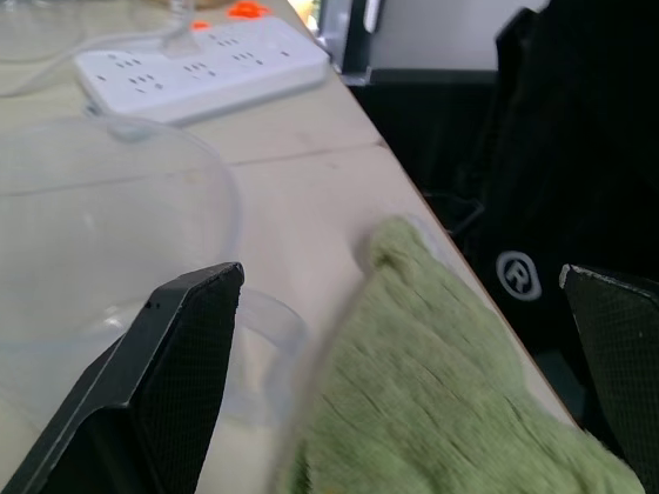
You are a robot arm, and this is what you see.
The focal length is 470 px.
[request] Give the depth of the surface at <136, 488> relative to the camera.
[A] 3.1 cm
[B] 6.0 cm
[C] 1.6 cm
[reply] [B] 6.0 cm
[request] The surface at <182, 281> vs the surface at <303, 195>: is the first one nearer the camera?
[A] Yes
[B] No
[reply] [A] Yes
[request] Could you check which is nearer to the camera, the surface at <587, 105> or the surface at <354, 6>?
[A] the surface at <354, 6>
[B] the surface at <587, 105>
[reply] [B] the surface at <587, 105>
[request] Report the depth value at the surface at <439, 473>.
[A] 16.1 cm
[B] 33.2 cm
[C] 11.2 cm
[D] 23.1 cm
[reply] [A] 16.1 cm
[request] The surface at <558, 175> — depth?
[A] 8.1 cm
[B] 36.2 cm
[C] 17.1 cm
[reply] [B] 36.2 cm
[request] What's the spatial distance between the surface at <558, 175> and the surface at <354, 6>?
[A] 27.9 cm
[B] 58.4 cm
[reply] [B] 58.4 cm
